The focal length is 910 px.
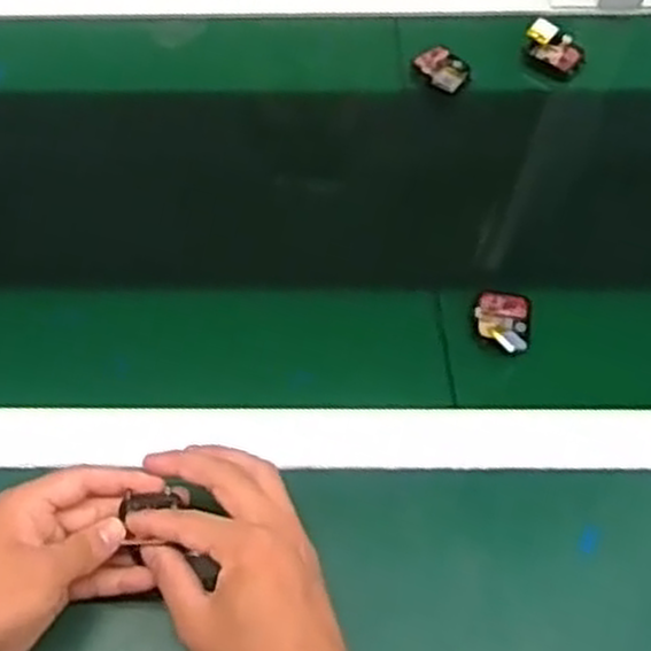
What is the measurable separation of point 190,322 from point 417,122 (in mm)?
719

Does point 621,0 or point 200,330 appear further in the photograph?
point 621,0

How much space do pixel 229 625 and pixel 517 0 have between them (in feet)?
2.05

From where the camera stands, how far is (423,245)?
131.0 centimetres

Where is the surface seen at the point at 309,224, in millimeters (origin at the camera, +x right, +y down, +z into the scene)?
(-26, -147, 1327)

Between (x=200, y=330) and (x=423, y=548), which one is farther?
(x=200, y=330)

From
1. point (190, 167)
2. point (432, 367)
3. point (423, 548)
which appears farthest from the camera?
point (190, 167)

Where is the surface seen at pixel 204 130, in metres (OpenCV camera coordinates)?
(-0.169, -0.272, 1.254)

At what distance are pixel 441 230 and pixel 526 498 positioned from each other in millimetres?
780

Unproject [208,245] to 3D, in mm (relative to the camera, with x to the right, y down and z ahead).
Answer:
(-174, -119, 1326)

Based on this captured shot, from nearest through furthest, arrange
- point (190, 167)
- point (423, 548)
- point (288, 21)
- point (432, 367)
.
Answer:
point (423, 548)
point (432, 367)
point (288, 21)
point (190, 167)

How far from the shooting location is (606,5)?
80.8 centimetres

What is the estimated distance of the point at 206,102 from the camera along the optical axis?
1.24 m

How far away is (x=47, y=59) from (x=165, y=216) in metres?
0.55

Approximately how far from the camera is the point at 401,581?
536mm

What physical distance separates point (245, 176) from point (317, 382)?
723mm

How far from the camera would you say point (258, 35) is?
0.80m

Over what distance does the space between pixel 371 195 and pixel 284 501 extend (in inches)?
34.42

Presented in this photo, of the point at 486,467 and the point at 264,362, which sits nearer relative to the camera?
the point at 486,467

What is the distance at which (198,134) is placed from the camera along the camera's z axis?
125.6 cm

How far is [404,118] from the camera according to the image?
125.0 cm

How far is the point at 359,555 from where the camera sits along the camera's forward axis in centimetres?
54.5

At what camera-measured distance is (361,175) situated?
1.29m
